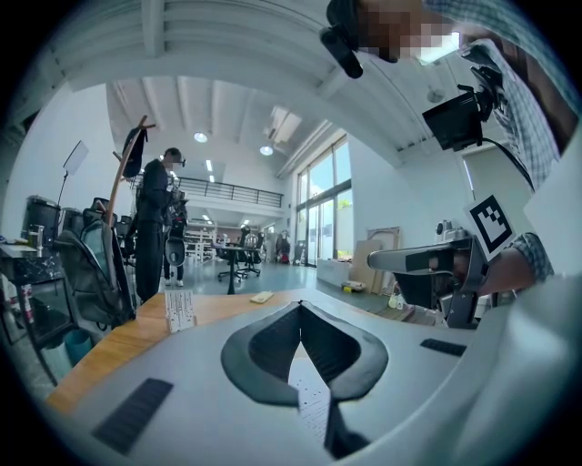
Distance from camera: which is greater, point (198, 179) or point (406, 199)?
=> point (198, 179)
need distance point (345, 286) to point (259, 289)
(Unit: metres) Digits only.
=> 1.59
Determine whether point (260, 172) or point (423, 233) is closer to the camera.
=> point (423, 233)
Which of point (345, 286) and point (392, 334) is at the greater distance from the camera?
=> point (345, 286)
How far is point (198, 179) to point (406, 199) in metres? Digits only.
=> 7.06
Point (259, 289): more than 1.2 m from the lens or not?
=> Yes
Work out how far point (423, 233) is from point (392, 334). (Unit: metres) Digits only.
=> 2.28
